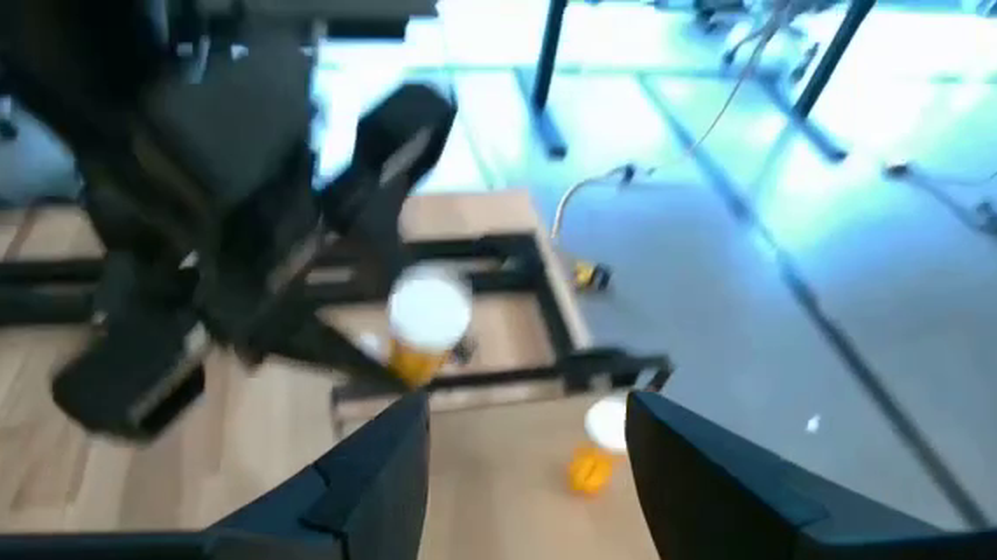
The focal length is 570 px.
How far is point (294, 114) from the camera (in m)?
0.200
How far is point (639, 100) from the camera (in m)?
2.734
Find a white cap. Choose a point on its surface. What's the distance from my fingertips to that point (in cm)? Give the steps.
Where the fingertips would meet: pixel (538, 412), depth: about 10.9 cm
White cap: pixel (606, 417), depth: about 27.7 cm
Forward = object depth - fingertip depth = 27.7 - 10.9 = 16.8 cm
Right of the fingertips: about 4.9 cm
Down from the fingertips: about 3.1 cm
Straight-line distance = sqrt(forward^2 + right^2 + down^2) = sqrt(16.8^2 + 4.9^2 + 3.1^2) = 17.8 cm
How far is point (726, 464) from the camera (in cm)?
7.3
